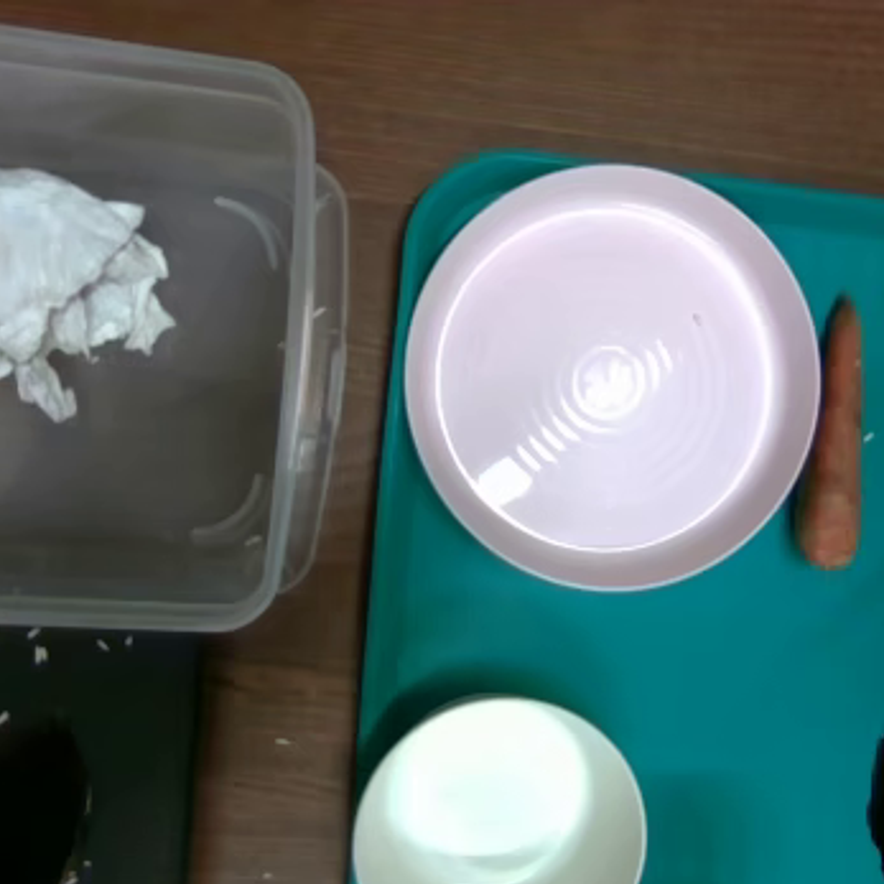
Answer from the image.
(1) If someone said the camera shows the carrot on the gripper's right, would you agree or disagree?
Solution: agree
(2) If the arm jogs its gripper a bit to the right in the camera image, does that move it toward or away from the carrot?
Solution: toward
